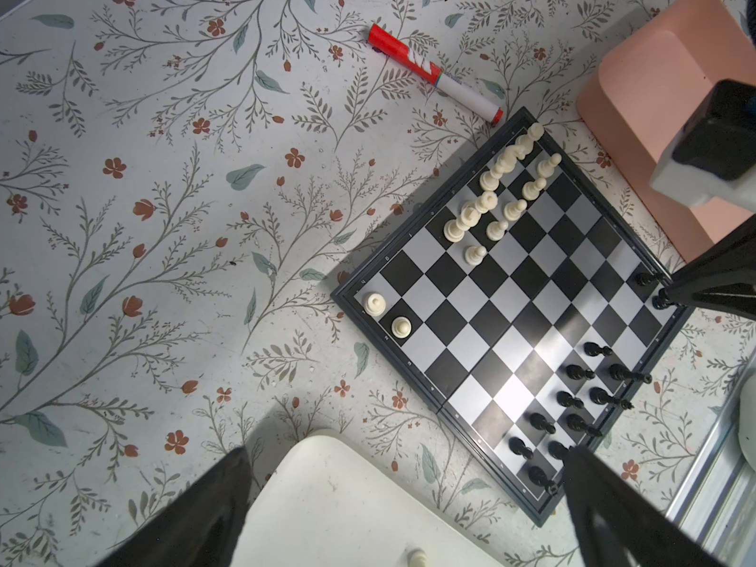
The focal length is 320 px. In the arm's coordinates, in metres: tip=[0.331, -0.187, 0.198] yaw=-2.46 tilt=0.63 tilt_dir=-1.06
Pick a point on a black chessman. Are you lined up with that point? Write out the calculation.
Black chessman: pixel (601, 397)
Spot straight below the gripper: (376, 381)
Error right in the picture ≈ 0.192 m
Error up in the picture ≈ -0.014 m
Picture right, in the arm's axes = (cos(yaw), sin(yaw)) = (cos(-2.46), sin(-2.46)) = (-0.777, -0.630)
Picture up, in the arm's axes = (-sin(yaw), cos(yaw)) = (0.630, -0.777)
Move = error right × picture right + error up × picture up = 0.192 × (-0.777, -0.630) + (-0.014) × (0.630, -0.777) = (-0.158, -0.110) m
Target = tip + move = (0.331, -0.187) + (-0.158, -0.110) = (0.173, -0.297) m
Distance to move = √((-0.158)² + (-0.110)²) = 0.193 m
Lined up (within 0.02 m)? 0.193 ≥ 0.02, so no
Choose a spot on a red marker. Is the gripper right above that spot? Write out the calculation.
Red marker: pixel (383, 40)
Spot straight below the gripper: (376, 381)
Error right in the picture ≈ 0.001 m
Error up in the picture ≈ 0.292 m
Picture right, in the arm's axes = (cos(yaw), sin(yaw)) = (cos(-2.46), sin(-2.46)) = (-0.777, -0.630)
Picture up, in the arm's axes = (-sin(yaw), cos(yaw)) = (0.630, -0.777)
Move = error right × picture right + error up × picture up = 0.001 × (-0.777, -0.630) + 0.292 × (0.630, -0.777) = (0.183, -0.228) m
Target = tip + move = (0.331, -0.187) + (0.183, -0.228) = (0.514, -0.415) m
Distance to move = √(0.183² + (-0.228)²) = 0.292 m
Lined up (within 0.02 m)? 0.292 ≥ 0.02, so no
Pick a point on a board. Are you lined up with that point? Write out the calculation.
Board: pixel (506, 319)
Spot straight below the gripper: (376, 381)
Error right in the picture ≈ 0.111 m
Error up in the picture ≈ 0.049 m
Picture right, in the arm's axes = (cos(yaw), sin(yaw)) = (cos(-2.46), sin(-2.46)) = (-0.777, -0.630)
Picture up, in the arm's axes = (-sin(yaw), cos(yaw)) = (0.630, -0.777)
Move = error right × picture right + error up × picture up = 0.111 × (-0.777, -0.630) + 0.049 × (0.630, -0.777) = (-0.055, -0.108) m
Target = tip + move = (0.331, -0.187) + (-0.055, -0.108) = (0.276, -0.295) m
Distance to move = √((-0.055)² + (-0.108)²) = 0.121 m
Lined up (within 0.02 m)? 0.121 ≥ 0.02, so no
